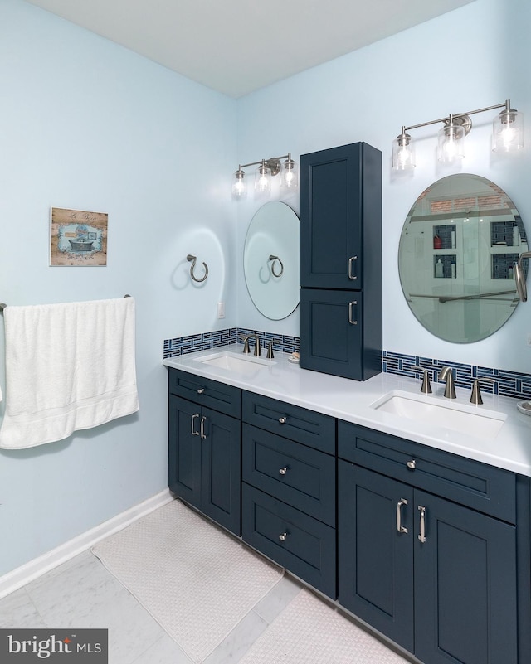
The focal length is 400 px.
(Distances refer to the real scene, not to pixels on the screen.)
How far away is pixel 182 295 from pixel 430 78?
1.77 meters

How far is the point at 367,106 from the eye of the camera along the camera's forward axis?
2.15 m

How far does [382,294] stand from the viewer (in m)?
2.17

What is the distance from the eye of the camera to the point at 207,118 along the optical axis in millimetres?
2631

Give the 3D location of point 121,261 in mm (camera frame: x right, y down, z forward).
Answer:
(-799, -392, 2236)

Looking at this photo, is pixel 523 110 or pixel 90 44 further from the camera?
pixel 90 44

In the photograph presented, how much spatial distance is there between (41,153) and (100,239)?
1.51ft

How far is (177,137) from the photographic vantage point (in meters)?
2.46

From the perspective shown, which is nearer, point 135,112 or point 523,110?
point 523,110

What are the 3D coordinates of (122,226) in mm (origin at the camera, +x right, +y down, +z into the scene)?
(-792, -583, 2229)

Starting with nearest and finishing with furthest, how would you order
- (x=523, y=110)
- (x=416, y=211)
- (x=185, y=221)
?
(x=523, y=110)
(x=416, y=211)
(x=185, y=221)

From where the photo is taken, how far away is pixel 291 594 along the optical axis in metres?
1.85

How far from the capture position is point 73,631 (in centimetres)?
166

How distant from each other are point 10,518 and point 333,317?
1.85 m

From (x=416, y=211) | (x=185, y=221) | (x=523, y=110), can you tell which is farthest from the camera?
(x=185, y=221)

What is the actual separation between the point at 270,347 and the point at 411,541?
4.52 ft

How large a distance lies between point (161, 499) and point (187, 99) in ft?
8.24

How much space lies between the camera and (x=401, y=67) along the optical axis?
2.02 metres

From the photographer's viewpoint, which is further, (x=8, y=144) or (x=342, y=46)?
(x=342, y=46)

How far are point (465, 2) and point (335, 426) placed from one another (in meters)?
1.95

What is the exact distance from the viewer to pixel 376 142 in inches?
83.9

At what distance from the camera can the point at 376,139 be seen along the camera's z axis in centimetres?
213

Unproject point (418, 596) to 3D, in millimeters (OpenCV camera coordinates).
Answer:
(543, 939, 1429)
